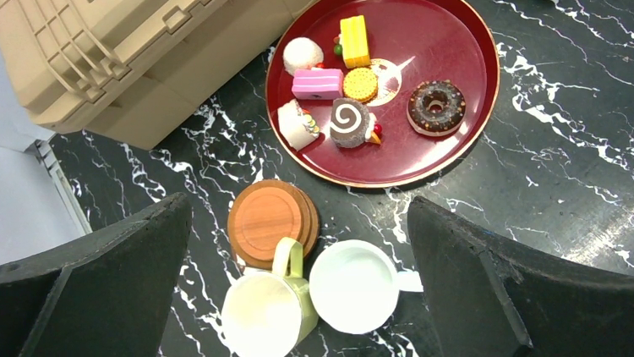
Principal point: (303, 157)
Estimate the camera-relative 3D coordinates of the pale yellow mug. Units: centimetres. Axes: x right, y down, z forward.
(-3.3, 15.3, 35.4)
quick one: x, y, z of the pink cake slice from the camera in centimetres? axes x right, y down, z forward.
(1.7, -10.1, 49.1)
